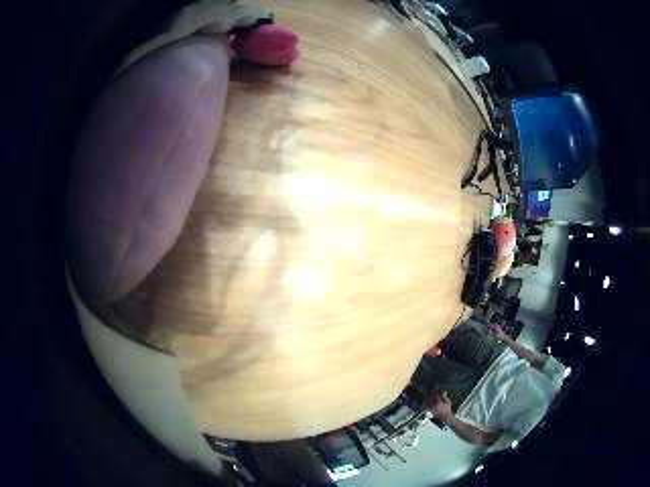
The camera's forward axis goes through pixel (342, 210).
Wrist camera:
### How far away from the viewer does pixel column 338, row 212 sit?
76mm

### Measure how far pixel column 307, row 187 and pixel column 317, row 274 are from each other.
43mm

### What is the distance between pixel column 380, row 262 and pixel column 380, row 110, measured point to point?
100mm

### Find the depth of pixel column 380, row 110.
83mm

